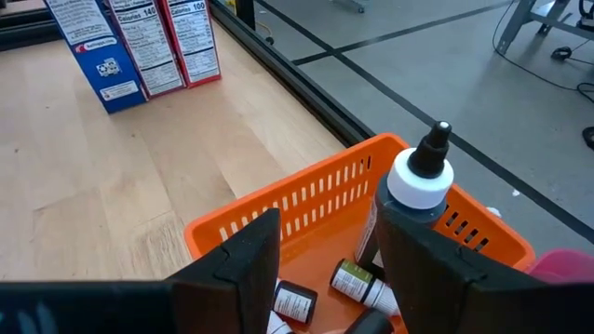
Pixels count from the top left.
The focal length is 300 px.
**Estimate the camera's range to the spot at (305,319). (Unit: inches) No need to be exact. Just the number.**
7

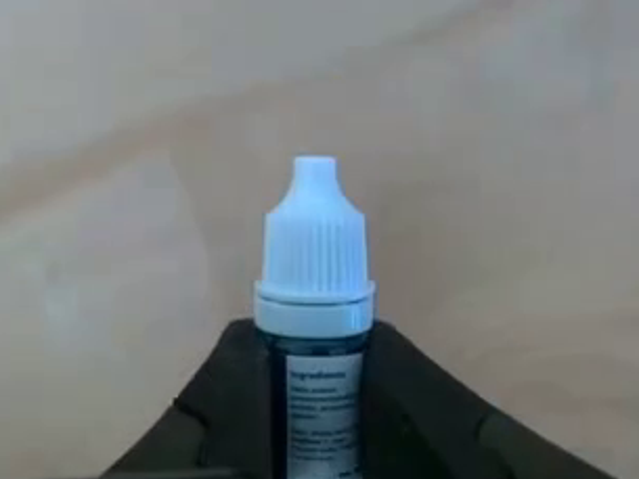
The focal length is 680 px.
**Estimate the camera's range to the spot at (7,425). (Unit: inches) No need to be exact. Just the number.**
6

